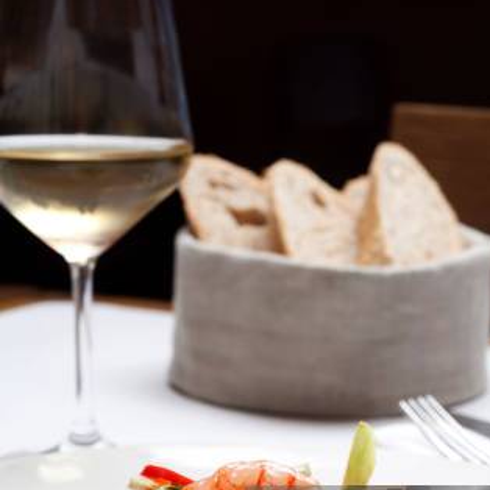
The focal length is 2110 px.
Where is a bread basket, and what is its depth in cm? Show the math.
Location: (330, 328)
Edge pixels: (177, 331), (489, 328)
Apparent size = √((489 - 177)² + (331 - 328)²) = 312 px
Real size ≈ 15.9 cm
Distance = focal length × real size / apparent size = 2110 × 15.9 / 312 = 107.5 cm
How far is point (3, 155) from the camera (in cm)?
97.4
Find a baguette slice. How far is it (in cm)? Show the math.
Location: (404, 213)
Edge pixels: (386, 142), (420, 262)
Apparent size = √((420 - 386)² + (262 - 142)²) = 125 px
Real size ≈ 6.8 cm
Distance = focal length × real size / apparent size = 2110 × 6.8 / 125 = 114.8 cm
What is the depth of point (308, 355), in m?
1.07
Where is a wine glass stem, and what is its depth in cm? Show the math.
Location: (83, 358)
Edge pixels: (81, 264), (85, 445)
Apparent size = √((85 - 81)² + (445 - 264)²) = 181 px
Real size ≈ 8.5 cm
Distance = focal length × real size / apparent size = 2110 × 8.5 / 181 = 99.1 cm
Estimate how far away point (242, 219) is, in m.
1.19
